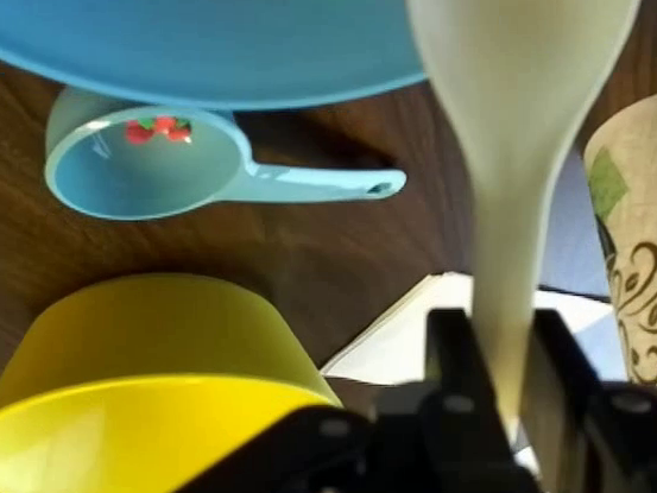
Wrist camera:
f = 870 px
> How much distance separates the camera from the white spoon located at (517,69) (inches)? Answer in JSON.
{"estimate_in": 6.0}
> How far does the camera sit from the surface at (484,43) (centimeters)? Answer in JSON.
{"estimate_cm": 15.3}
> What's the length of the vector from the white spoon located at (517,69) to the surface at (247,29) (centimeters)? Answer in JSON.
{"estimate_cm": 7.6}
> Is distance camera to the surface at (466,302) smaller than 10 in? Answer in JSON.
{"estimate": false}
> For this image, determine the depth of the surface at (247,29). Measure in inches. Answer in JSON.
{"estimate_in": 8.1}
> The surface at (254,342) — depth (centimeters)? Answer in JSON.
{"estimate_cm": 37.1}
